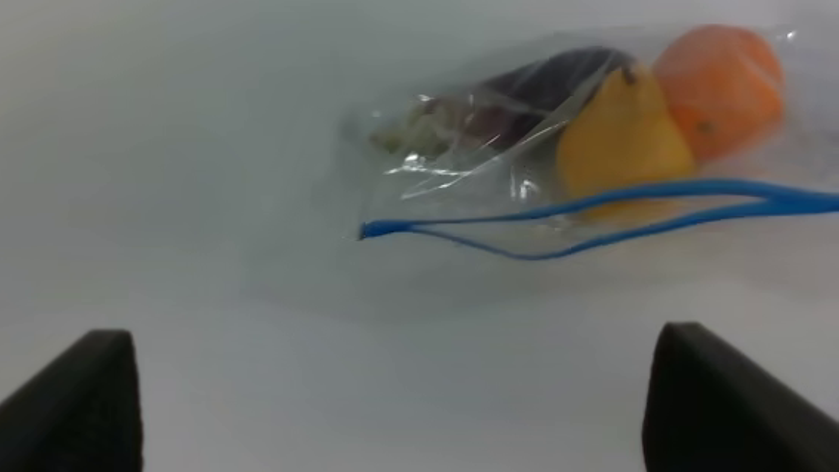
<question>Suppose the picture is shown in a mirror. Does the orange fruit located at (718, 76) then appear on the right?</question>
<answer>No.</answer>
<question>Pulling the pear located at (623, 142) to centre it in the picture: is the leading edge its right or left side?</question>
<answer>Left.</answer>
<question>Would nudging the orange fruit located at (718, 76) a little to the left in the camera's view make the gap between the orange fruit located at (718, 76) and the gripper larger or smaller?</question>
<answer>Smaller.</answer>
